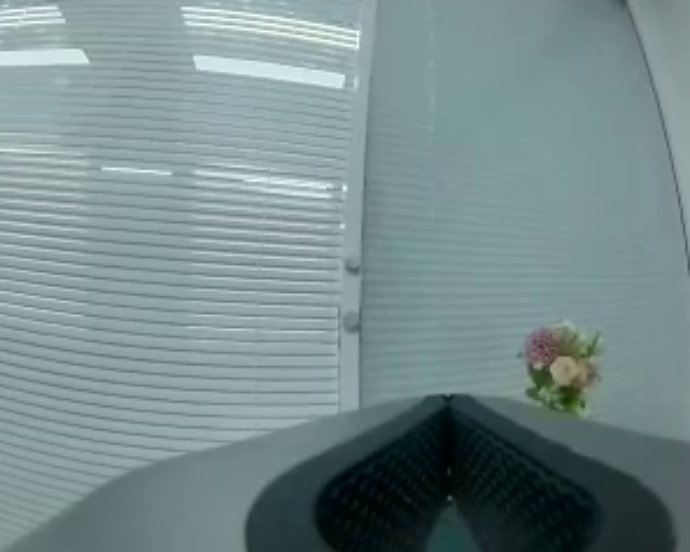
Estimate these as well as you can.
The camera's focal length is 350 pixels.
Query: Range to the point at [467, 264]?
Result: 28.6 inches
Query: depth from camera for the point at [187, 273]
Result: 26.4 inches
Query: Need depth of the point at [178, 64] from the camera.
Result: 27.3 inches
